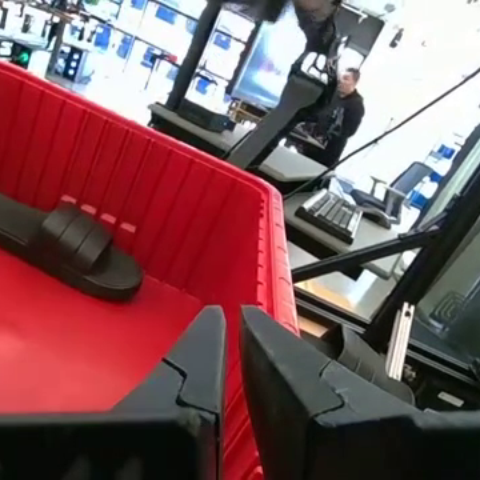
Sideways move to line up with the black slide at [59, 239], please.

15.4 cm left

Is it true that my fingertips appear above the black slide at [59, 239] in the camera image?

no

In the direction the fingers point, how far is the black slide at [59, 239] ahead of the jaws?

34.3 cm

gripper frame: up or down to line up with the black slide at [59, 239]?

down

